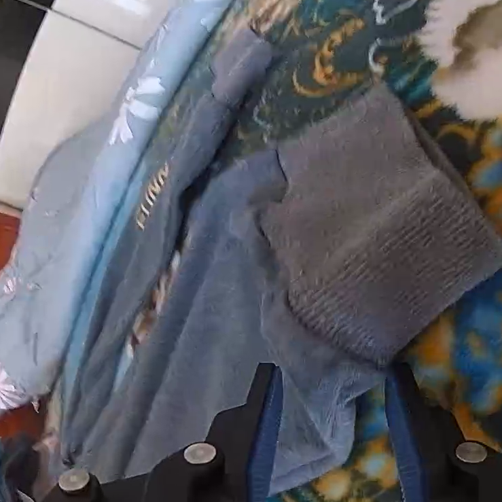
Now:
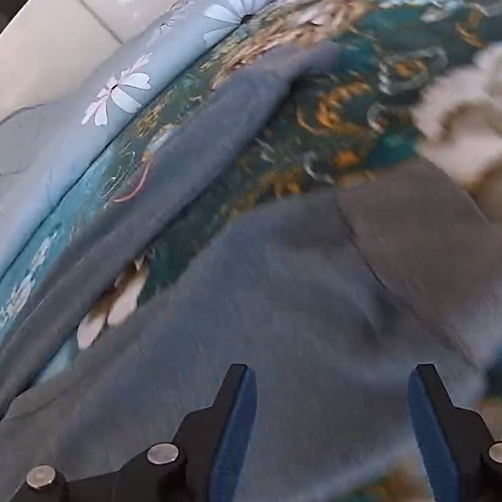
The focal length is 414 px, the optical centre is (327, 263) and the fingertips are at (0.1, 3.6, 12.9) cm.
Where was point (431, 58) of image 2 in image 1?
out of view
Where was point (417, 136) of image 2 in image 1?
[427, 68]
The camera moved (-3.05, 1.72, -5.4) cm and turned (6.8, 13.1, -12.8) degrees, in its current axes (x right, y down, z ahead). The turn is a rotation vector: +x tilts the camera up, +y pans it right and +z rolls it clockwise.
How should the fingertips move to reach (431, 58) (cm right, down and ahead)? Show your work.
In image 1: out of view, so can't triangulate
Estimated depth ≈ 25.2 cm
Right of the camera ≈ 7.1 cm
Down from the camera ≈ -14.0 cm
Offset = (right, down, depth) − fingertips = (7.1, -14.0, 25.2) − (0.1, 3.6, 12.9) = (7.0, -17.6, 12.3) cm
Between the fingers? no
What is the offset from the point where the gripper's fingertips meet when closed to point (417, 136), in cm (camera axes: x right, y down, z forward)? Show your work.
In image 1: (427, 68)
Lens distortion: too large to triangulate
Estimated depth ≈ 21.8 cm
Right of the camera ≈ 5.0 cm
Down from the camera ≈ -7.0 cm
Offset = (right, down, depth) − fingertips = (5.0, -7.0, 21.8) − (0.1, 3.6, 12.9) = (4.9, -10.6, 8.9) cm
Between the fingers? no
